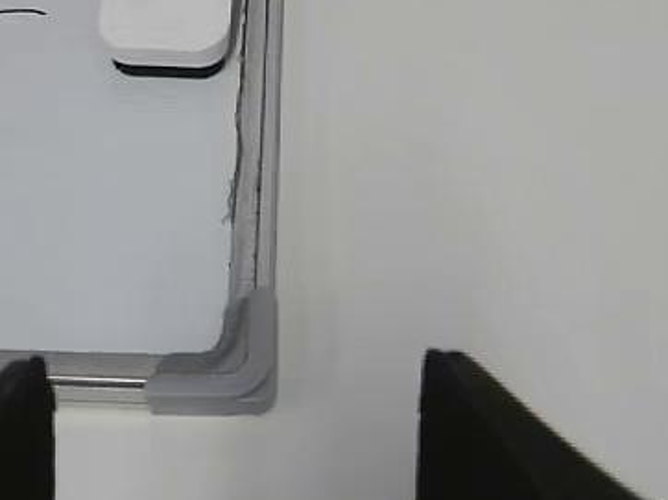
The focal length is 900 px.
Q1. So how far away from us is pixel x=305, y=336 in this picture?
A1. Around 35.0 cm

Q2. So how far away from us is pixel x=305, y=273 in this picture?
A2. Around 36.6 cm

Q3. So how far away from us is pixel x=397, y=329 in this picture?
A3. Around 35.3 cm

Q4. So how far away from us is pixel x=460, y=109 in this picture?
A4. Around 41.8 cm

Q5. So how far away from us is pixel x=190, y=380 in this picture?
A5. Around 32.4 cm

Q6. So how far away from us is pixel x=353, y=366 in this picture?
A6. Around 34.3 cm

